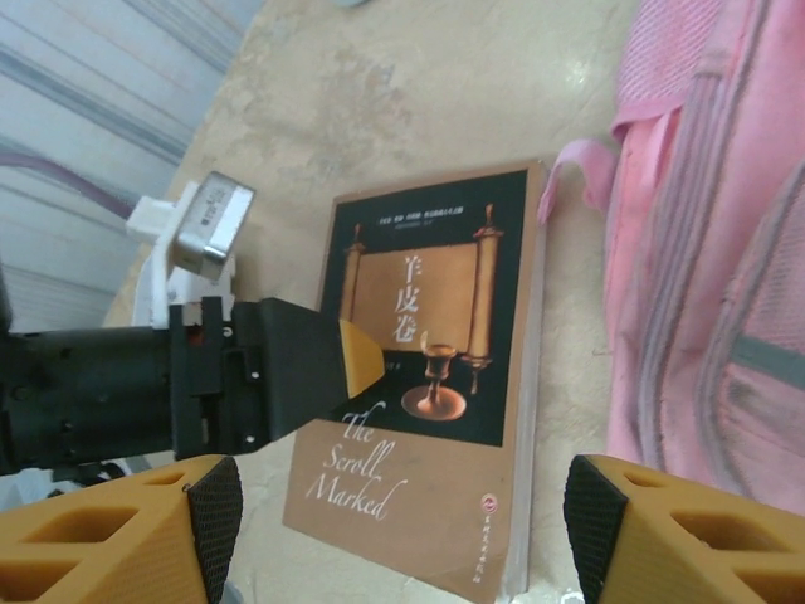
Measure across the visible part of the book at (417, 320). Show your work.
Real size: about 22.3 cm
Edges: (404, 573), (425, 179)
Size in pixels = sqrt((425 - 404)^2 + (573 - 179)^2) = 395 px
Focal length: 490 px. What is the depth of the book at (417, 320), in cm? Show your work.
Distance from the camera = focal length * real size / size in pixels = 490 * 22.3 / 395 = 27.7 cm
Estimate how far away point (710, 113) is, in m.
0.18
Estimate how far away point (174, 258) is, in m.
0.21
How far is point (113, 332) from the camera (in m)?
0.18
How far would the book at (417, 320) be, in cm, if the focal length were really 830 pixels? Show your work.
Distance from the camera = focal length * real size / size in pixels = 830 * 22.3 / 395 = 46.9 cm
